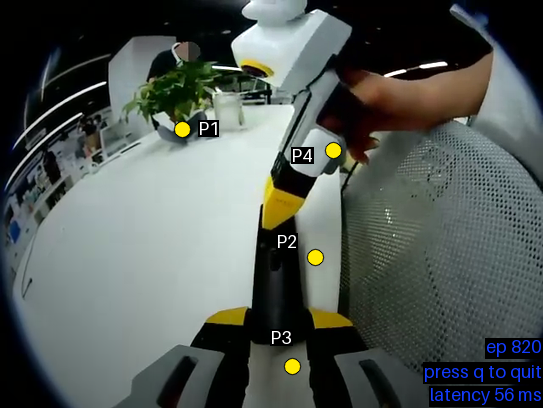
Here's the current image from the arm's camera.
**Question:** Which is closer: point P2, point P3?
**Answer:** Point P3

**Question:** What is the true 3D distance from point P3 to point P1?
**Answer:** 654 mm

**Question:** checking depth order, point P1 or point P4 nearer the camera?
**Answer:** Point P4

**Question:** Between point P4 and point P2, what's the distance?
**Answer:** 102 mm

